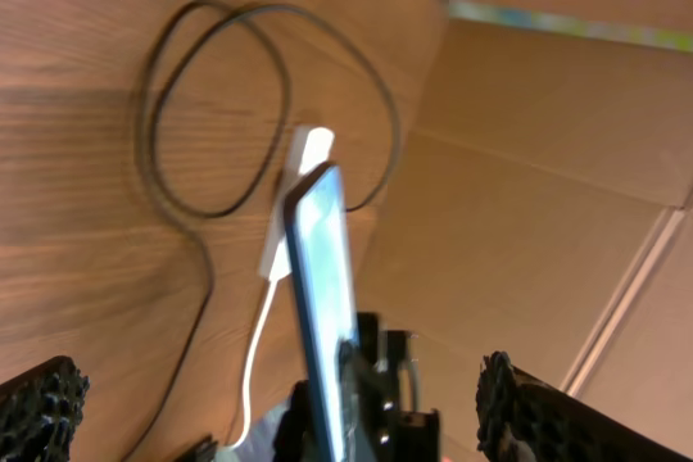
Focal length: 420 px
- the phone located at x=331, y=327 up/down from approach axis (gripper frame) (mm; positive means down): 54
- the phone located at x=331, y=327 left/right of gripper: right
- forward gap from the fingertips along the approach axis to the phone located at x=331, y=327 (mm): 85
